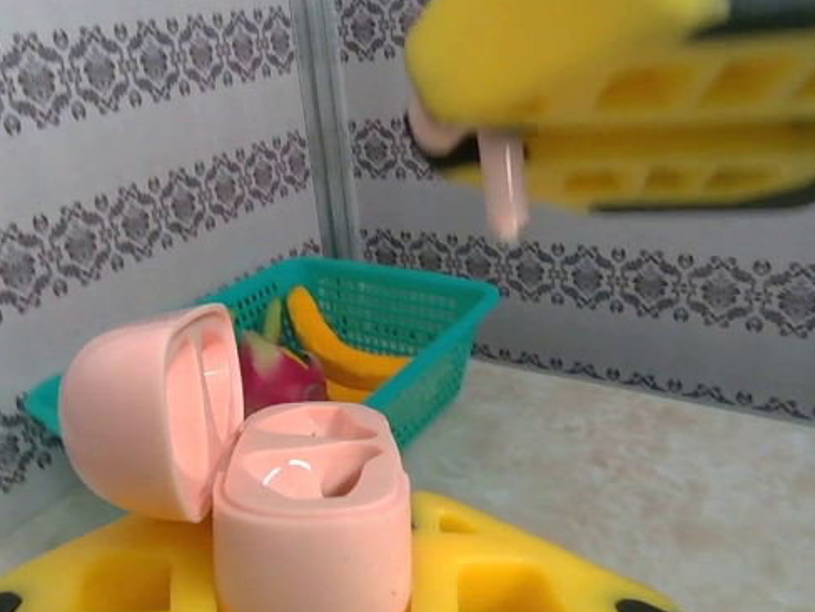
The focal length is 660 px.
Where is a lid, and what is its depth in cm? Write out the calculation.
Pixel: (151, 392)
Edge pixels: (151, 320), (151, 515)
Span in pixels = 515 − 320 = 195 px
True span ≈ 2.0 cm
Distance = focal length × true span ÷ span in pixels = 660 × 2.0 ÷ 195 = 6.8 cm
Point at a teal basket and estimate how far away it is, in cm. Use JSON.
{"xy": [393, 311], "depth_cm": 66.9}
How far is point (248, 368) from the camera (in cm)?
51.7
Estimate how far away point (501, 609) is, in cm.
7.1
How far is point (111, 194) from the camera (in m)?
0.575
